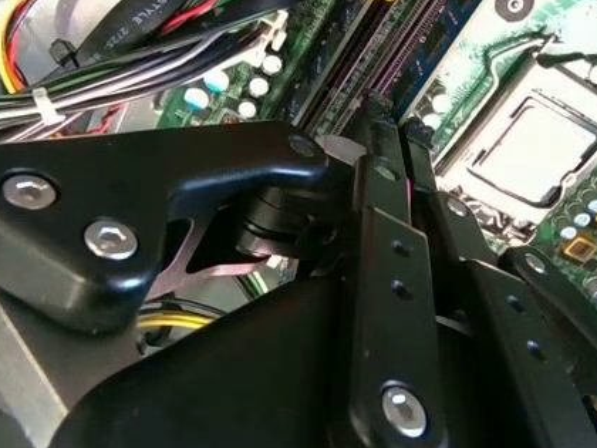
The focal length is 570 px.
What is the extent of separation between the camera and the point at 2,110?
4.61 inches

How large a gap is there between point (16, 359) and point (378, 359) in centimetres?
4.3

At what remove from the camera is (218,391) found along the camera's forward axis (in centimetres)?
6.6

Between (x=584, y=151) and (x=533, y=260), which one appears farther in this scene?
(x=584, y=151)

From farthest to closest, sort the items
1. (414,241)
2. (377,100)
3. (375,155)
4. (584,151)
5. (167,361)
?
1. (584,151)
2. (377,100)
3. (375,155)
4. (414,241)
5. (167,361)

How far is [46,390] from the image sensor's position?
0.218ft

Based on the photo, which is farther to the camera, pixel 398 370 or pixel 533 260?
pixel 533 260

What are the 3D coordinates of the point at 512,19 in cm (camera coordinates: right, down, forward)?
(6.6, -6.3, 16.4)

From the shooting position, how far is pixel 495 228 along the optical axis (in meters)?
0.211

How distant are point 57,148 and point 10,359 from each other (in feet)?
0.097

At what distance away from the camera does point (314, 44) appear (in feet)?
0.547

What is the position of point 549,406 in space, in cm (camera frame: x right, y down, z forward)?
(3.3, 2.4, 7.3)

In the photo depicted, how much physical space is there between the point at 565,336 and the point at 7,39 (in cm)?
17.2

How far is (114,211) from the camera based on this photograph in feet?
0.258

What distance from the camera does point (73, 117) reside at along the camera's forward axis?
0.135 metres

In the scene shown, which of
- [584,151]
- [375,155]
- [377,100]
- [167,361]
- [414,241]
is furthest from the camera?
[584,151]

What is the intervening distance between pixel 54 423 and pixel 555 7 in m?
0.167

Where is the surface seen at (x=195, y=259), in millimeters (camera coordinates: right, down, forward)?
(-20, 7, 111)

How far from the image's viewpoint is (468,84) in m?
0.178

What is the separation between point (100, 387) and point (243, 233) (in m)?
0.053

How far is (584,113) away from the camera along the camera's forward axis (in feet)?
0.583

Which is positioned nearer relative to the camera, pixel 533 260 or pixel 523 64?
pixel 533 260
